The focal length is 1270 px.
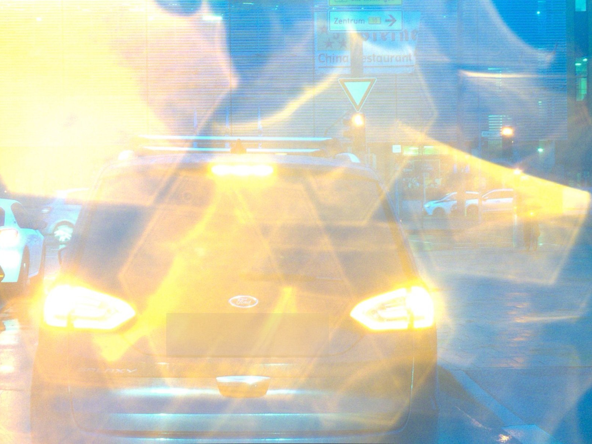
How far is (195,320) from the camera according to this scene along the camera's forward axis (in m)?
5.07

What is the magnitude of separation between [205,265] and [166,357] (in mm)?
401

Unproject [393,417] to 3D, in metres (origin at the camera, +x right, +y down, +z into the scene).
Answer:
(0.40, 0.79, 5.14)

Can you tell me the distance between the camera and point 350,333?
5.19 m

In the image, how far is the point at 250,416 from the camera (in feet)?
16.6

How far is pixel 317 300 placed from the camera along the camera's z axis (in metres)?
5.15

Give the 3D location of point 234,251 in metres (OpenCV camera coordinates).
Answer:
(-0.25, 0.12, 5.10)

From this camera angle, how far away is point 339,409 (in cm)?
514

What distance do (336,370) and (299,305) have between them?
300mm

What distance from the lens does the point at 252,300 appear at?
201 inches

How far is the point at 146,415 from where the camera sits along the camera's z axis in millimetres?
5071

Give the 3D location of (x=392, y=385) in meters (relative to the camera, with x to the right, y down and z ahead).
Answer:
(0.39, 0.65, 5.11)

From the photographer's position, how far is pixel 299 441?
16.6 ft

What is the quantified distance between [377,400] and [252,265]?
0.75m

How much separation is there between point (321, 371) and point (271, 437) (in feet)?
1.11

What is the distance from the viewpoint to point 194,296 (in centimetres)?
510

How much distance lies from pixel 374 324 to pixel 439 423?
18.9 inches

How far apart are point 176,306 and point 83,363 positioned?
1.48 feet
